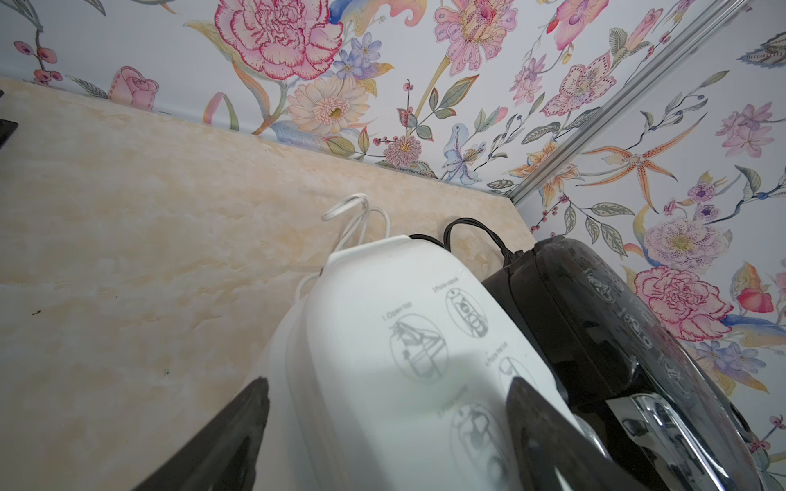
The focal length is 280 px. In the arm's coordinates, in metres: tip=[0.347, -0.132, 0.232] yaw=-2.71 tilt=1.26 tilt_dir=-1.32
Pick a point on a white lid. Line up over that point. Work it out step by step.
White lid: pixel (395, 323)
Going straight down, the gripper lands at: (389, 395)
Offset right in the image: about -0.005 m, after correcting for the viewing angle (in raw pixels, the point is right of the landing spot)
Offset up in the image: about 0.017 m
Image right, in the arm's axes = (cos(yaw), sin(yaw)) = (cos(-2.71), sin(-2.71)) = (-0.908, -0.418)
Image up, in the arm's axes = (-sin(yaw), cos(yaw)) = (0.418, -0.908)
Move = offset right * image right + offset up * image up = -0.005 * (-0.908, -0.418) + 0.017 * (0.418, -0.908) = (0.012, -0.013) m
Target = tip + move = (0.347, -0.132) + (0.012, -0.013) = (0.359, -0.145) m
Length of the move = sqrt(0.012^2 + (-0.013)^2) = 0.018 m
Lined up before moving (within 0.02 m)? 0.018 < 0.02, so yes
